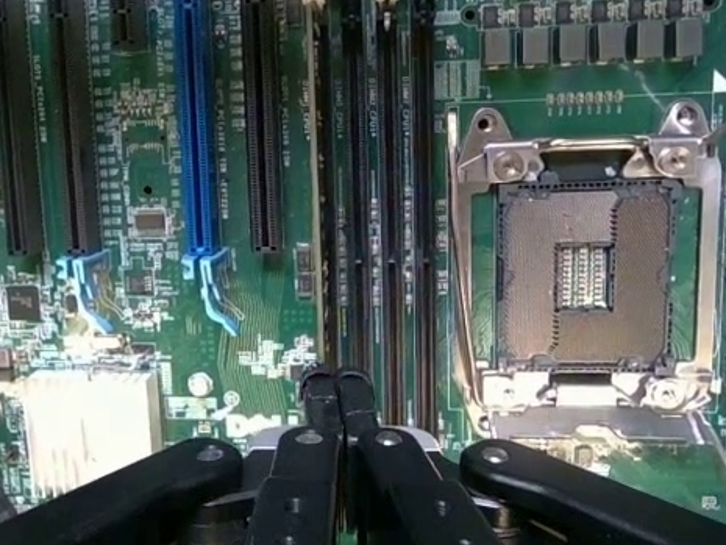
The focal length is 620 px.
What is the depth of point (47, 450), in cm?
20.4
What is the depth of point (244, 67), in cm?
18.6
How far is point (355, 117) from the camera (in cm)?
18.7
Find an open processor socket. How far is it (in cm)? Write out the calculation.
Location: (590, 263)
Opposite edges: (584, 139), (592, 421)
Apparent size = sqrt((592 - 584)^2 + (421 - 139)^2) = 282 px
Real size ≈ 8.5 cm
Distance from the camera = focal length * real size / apparent size = 620 * 8.5 / 282 = 18.7 cm
